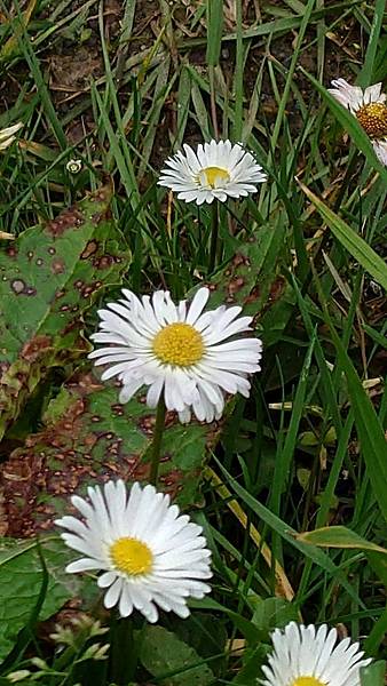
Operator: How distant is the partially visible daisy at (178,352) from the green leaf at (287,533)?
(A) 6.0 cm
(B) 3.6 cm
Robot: B
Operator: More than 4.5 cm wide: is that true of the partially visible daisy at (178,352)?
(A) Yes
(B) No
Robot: B
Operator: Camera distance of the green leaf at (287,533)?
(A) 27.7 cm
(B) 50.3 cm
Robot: A
